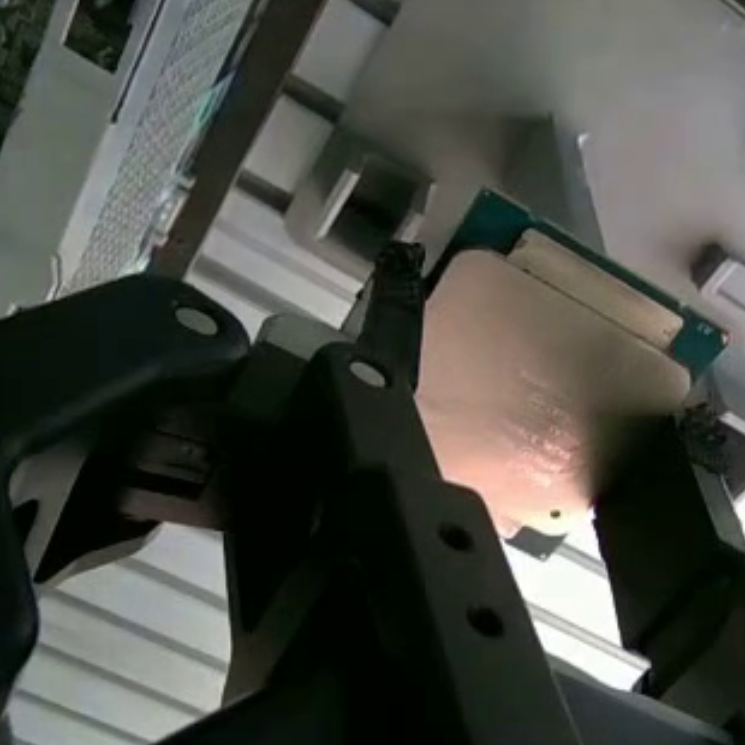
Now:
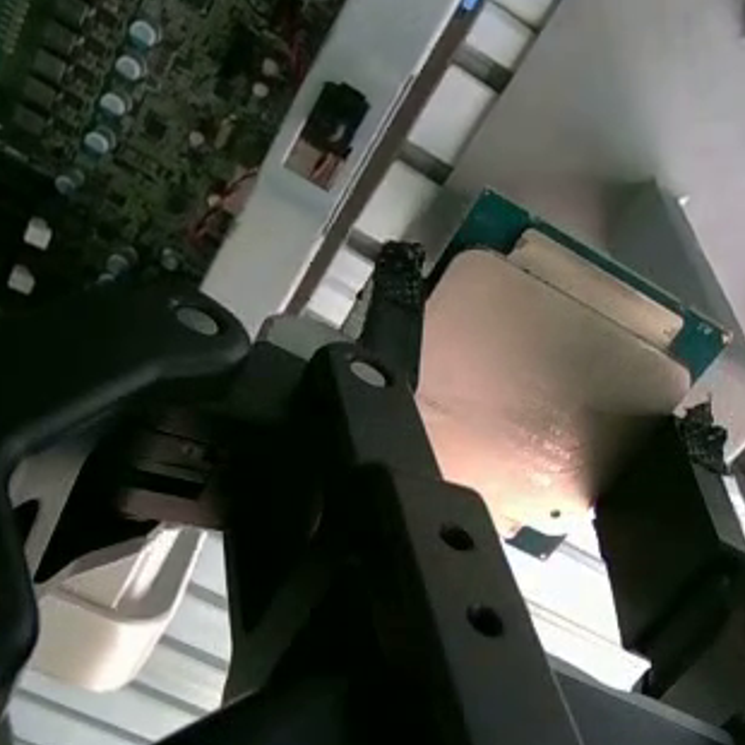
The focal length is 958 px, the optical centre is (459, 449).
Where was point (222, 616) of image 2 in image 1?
[139, 580]
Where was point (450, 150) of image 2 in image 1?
[341, 86]
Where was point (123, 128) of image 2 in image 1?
out of view
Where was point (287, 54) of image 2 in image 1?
out of view
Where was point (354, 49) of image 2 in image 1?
out of view
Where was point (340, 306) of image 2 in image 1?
[238, 253]
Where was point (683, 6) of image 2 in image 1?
out of view
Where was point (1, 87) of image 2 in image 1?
out of view
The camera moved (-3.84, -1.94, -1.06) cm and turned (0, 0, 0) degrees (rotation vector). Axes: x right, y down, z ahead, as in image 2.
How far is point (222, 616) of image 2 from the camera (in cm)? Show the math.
Same point in image 1: (139, 580)
Lens distortion: small
Corrected for the turn = (139, 580) rotated by (0, 0, 0) degrees = (139, 580)
Shift in x = 139 - 222 = -83 px
Pixels from centre = 139 - 459 = -320 px
Depth = (focal length * move right - pixels from centre * move ahead) / shift = (958 * (-3.84) - (-320) * (-1.06)) / (-83) = (-3678.72 - 339.2) / (-83) = -4017.92 / (-83) = 48.4 cm
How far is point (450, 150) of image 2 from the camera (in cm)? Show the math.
Same point in image 1: (341, 86)
Lens distortion: small
Corrected for the turn = (341, 86) rotated by (0, 0, 0) degrees = (341, 86)
Shift in x = 341 - 450 = -109 px
Pixels from centre = 341 - 459 = -118 px
Depth = (focal length * move right - pixels from centre * move ahead) / shift = (958 * (-3.84) - (-118) * (-1.06)) / (-109) = (-3678.72 - 125.08) / (-109) = -3803.8 / (-109) = 34.9 cm
